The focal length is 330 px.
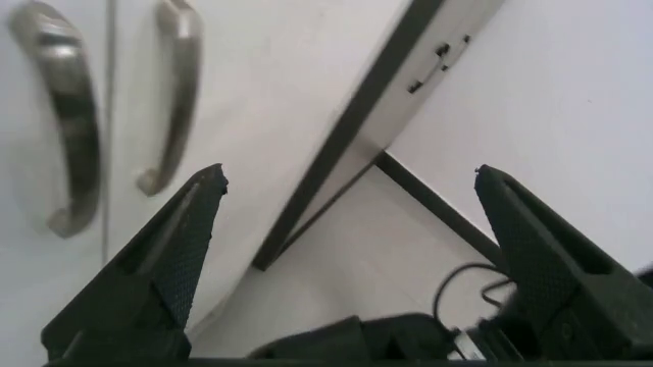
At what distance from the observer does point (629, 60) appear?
2.820ft

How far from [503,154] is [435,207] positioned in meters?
0.32

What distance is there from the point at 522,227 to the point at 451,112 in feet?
3.65

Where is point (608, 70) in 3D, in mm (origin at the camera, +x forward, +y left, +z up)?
(886, -763, 311)

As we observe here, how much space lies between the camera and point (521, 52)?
37.39 inches

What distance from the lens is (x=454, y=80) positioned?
1.07 meters

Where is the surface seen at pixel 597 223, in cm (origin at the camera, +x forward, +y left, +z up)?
(106.7, -88.4, -12.2)

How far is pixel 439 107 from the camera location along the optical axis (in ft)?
3.70

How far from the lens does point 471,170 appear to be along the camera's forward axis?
1171 millimetres

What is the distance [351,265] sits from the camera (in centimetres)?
100.0

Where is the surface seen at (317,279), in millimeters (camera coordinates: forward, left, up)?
(914, 21, -257)

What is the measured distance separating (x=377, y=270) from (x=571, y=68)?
79.8 cm

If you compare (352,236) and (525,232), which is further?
(352,236)

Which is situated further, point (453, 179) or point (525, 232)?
point (453, 179)

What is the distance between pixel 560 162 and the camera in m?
1.03

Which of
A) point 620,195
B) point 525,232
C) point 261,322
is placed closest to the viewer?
point 525,232

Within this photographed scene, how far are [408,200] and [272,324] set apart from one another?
2.478 ft

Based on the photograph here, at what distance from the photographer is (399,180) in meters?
1.32

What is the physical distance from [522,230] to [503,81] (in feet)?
3.53

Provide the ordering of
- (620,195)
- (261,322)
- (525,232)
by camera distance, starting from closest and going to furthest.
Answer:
(525,232)
(261,322)
(620,195)

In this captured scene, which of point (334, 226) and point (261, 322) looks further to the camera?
point (334, 226)

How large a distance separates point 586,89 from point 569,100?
4.5cm

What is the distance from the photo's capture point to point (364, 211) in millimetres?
1166
